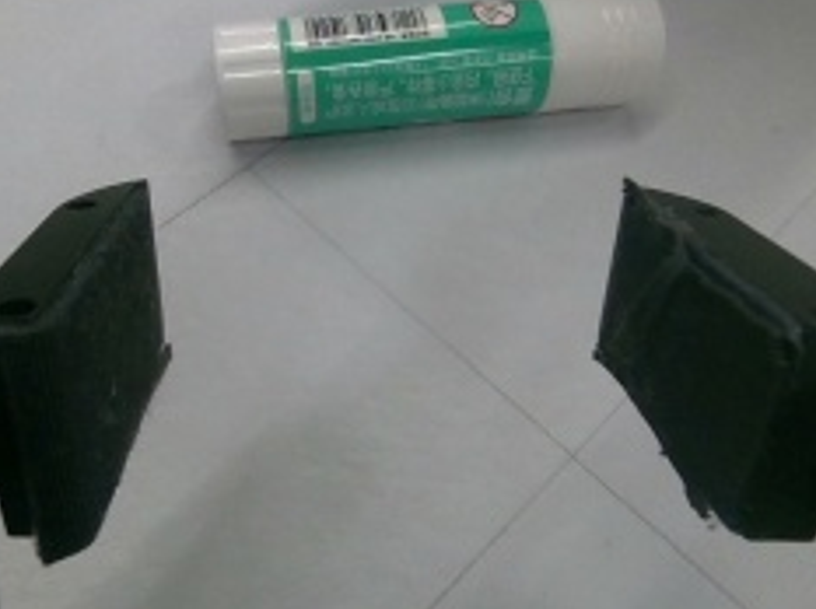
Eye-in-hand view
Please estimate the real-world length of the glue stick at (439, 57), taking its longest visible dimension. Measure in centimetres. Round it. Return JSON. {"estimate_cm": 10}
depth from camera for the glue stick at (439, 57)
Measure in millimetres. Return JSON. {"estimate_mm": 158}
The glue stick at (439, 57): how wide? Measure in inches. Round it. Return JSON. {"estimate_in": 1}
